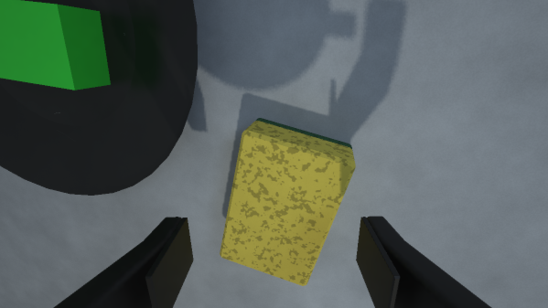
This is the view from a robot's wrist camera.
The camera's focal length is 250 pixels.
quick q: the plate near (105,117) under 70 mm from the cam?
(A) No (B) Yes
(A) No

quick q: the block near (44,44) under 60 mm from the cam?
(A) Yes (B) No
(B) No

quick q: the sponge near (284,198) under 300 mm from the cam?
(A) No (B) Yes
(B) Yes

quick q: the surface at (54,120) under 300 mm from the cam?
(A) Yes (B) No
(A) Yes

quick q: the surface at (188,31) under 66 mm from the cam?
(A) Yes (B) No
(B) No

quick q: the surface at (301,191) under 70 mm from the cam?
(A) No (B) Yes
(A) No

